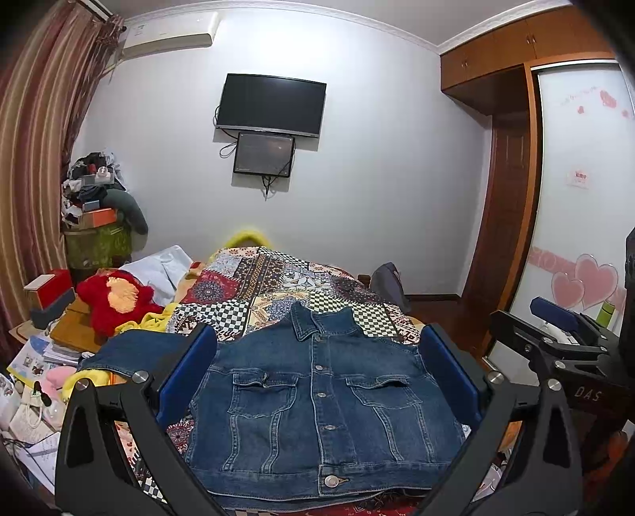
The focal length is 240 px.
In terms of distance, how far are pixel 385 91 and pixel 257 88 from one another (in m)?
1.036

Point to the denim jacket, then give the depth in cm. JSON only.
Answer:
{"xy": [318, 401], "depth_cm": 36.6}

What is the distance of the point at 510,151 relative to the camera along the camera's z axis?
1.621 metres

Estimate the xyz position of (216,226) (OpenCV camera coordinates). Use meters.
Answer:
(-0.770, -0.227, 1.727)

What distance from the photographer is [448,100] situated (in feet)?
5.708

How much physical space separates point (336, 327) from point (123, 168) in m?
1.998

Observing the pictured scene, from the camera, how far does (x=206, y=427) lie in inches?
11.53

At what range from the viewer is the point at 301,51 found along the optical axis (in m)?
1.415

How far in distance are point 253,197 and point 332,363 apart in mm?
1470

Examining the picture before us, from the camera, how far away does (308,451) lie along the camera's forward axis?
244 millimetres

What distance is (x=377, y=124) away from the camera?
1714 millimetres

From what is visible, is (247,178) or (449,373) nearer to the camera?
(449,373)

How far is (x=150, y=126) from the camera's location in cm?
136.5

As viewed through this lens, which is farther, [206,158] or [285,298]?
[206,158]

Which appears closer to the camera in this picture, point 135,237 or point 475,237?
point 135,237

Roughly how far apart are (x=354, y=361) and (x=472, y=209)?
91.12 inches

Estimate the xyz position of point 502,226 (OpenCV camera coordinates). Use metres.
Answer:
(1.729, -0.281, 1.800)

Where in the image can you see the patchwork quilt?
(278, 286)

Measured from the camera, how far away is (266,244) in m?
1.816
